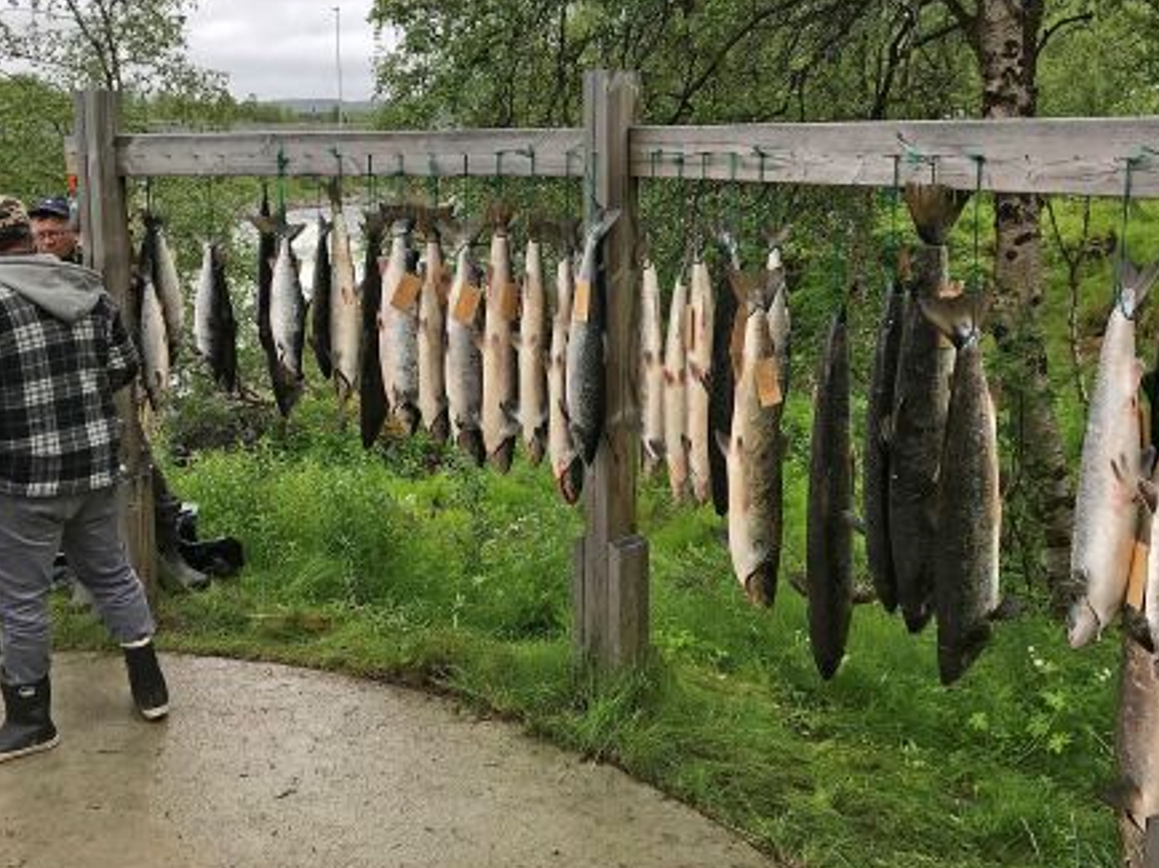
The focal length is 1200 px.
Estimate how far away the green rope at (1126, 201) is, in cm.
266.4
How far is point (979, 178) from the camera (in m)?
3.031
